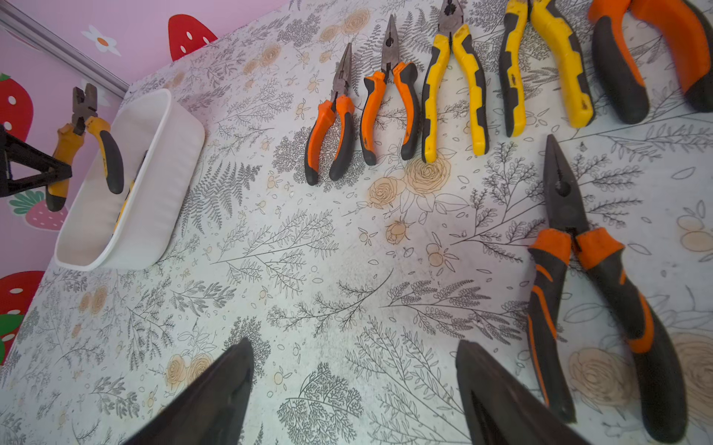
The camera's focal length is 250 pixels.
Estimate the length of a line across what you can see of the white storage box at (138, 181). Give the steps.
Actual size ≈ 21.3 cm
Edges: (100, 266), (175, 102)
Size in pixels = √((175 - 100)² + (266 - 102)²) = 180 px
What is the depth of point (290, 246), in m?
0.26
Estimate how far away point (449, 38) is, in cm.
23.5
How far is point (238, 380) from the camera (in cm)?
9.3
